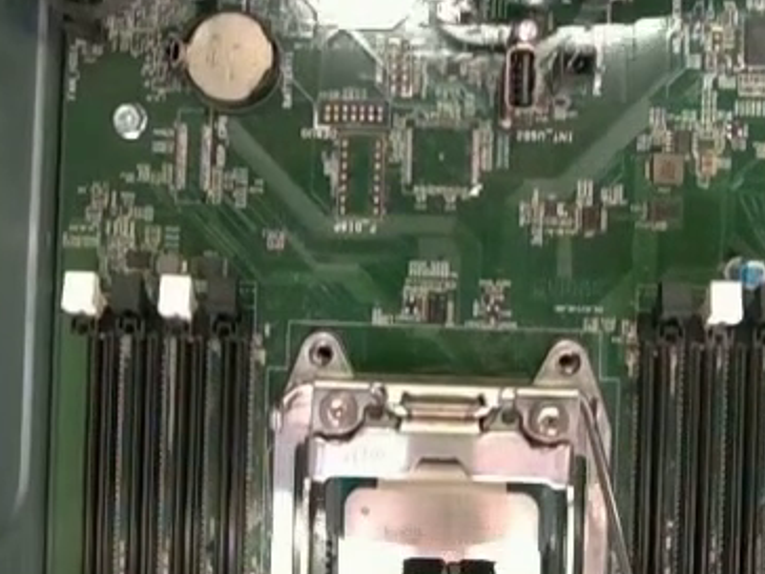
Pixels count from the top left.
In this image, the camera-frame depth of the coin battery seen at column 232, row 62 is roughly 18.6 cm.
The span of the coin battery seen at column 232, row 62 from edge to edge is 2.1 cm.
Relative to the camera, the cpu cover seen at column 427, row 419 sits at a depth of 18.3 cm.
